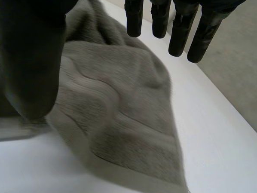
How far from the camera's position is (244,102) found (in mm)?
632

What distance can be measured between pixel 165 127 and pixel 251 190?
21.5 centimetres

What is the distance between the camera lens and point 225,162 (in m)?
0.339

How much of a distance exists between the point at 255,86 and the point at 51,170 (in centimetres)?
70.3

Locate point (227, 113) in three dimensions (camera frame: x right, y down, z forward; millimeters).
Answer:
(328, 55, 558)

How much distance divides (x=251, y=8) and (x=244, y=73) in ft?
0.826

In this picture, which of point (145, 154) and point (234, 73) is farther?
point (234, 73)

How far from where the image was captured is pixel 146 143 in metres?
0.245

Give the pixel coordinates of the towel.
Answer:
(119, 111)

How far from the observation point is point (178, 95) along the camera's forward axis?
1.419 feet

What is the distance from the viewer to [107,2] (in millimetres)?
764

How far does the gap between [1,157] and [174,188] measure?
7.83 inches

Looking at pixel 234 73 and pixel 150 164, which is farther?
pixel 234 73

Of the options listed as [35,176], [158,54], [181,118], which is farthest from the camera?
[158,54]

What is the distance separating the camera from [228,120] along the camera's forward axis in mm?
511

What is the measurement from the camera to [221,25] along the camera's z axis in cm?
72.4

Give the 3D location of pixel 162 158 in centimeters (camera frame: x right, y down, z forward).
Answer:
(4.9, 8.9, 24.3)

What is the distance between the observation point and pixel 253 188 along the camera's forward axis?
33.0cm
